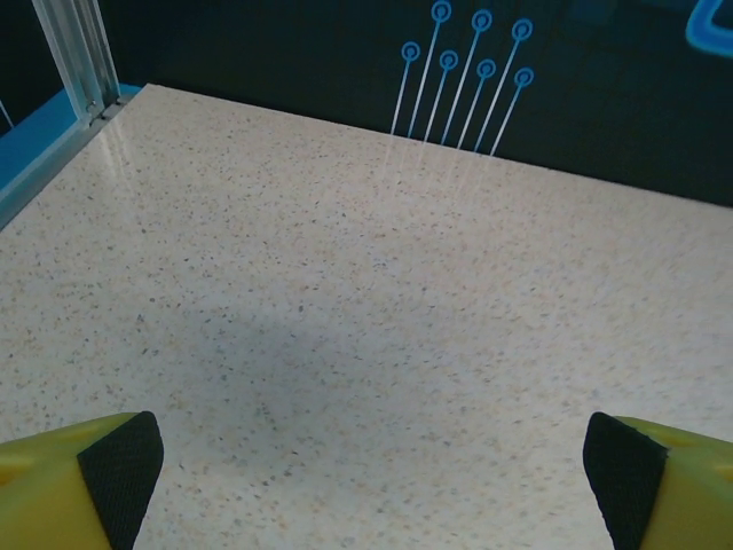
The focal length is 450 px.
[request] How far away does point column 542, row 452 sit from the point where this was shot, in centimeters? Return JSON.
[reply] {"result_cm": 27.2}
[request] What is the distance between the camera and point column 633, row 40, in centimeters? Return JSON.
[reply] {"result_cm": 38.7}
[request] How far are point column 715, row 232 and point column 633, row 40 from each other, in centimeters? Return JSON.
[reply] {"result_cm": 21.6}
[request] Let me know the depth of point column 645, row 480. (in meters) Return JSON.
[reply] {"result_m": 0.075}
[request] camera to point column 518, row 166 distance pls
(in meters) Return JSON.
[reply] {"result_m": 0.474}
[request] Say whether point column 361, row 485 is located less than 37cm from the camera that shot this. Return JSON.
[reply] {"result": true}
